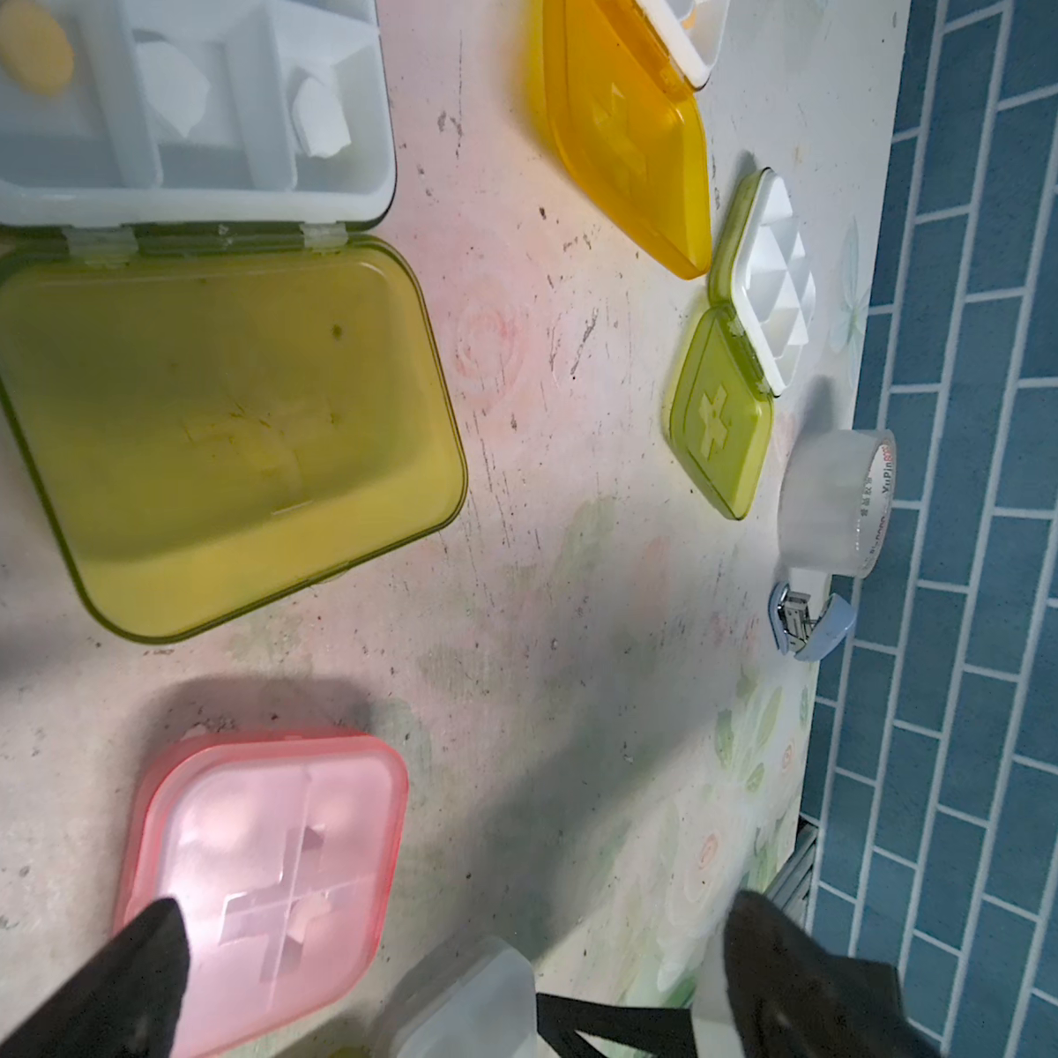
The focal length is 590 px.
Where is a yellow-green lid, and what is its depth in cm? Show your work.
Pixel: (224, 394)
Endpoints: (30, 472), (426, 316)
Apparent size = sqrt((426 - 30)^2 + (472 - 316)^2) = 426 px
True size: about 9.8 cm
Depth = focal length * true size / apparent size = 590 * 9.8 / 426 = 13.6 cm
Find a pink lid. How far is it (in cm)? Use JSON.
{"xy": [265, 835], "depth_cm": 14.4}
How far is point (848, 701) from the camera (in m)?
0.579
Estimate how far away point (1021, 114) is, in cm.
44.1
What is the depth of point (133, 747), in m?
0.137
